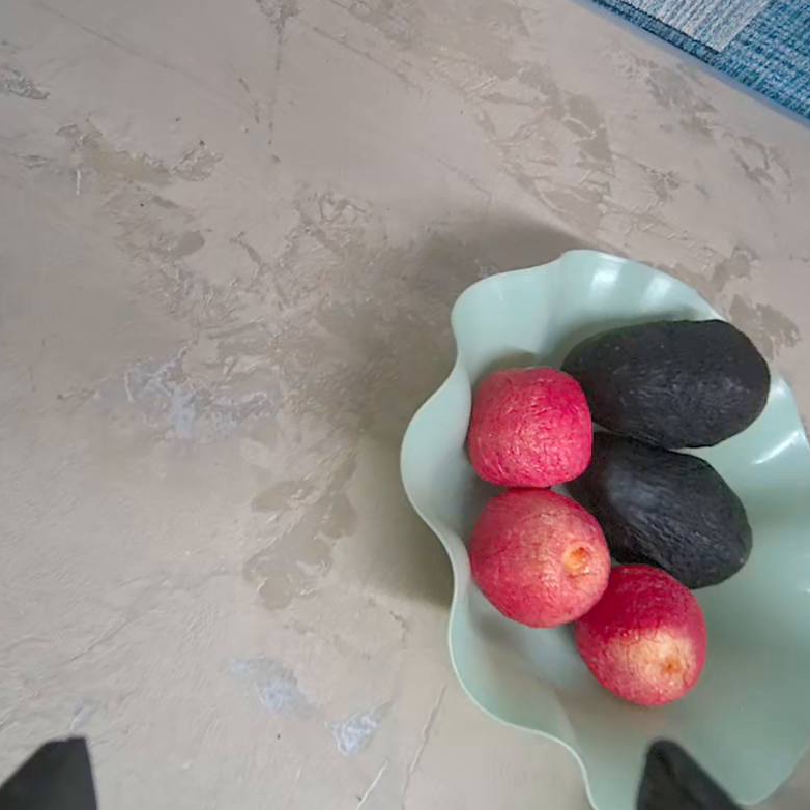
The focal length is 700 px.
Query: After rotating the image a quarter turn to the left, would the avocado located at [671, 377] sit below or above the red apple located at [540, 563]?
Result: Above
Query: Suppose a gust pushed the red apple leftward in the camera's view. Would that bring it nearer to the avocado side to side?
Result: No
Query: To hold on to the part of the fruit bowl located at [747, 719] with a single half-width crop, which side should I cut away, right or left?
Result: Left
